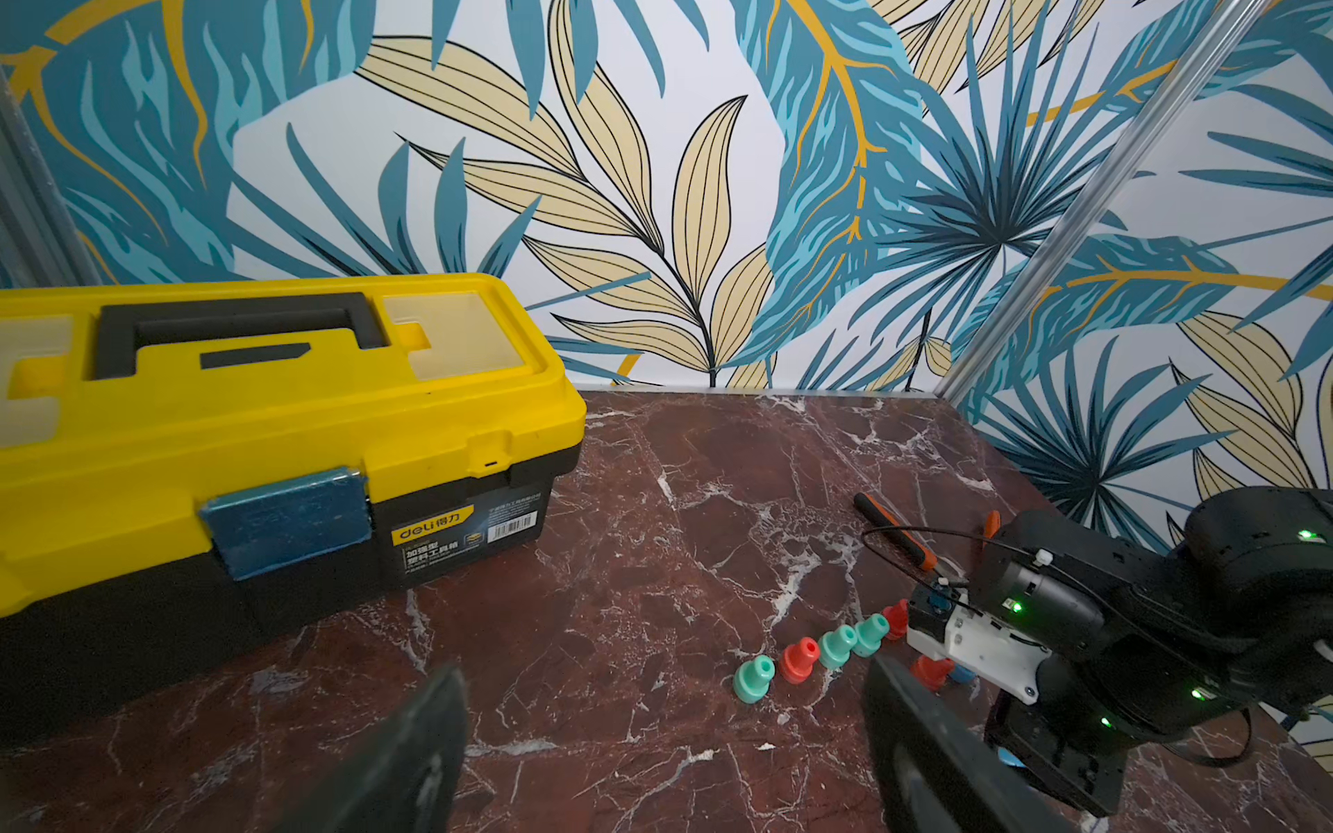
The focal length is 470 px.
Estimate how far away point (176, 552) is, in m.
0.220
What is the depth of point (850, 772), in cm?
36.6
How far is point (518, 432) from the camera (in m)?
0.309
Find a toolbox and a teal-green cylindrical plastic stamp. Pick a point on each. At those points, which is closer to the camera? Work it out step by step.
Toolbox: pixel (271, 449), depth ≈ 23.1 cm
Teal-green cylindrical plastic stamp: pixel (752, 681), depth ≈ 37.0 cm
Comparison: 23.1 < 37.0
Closer to the camera: toolbox
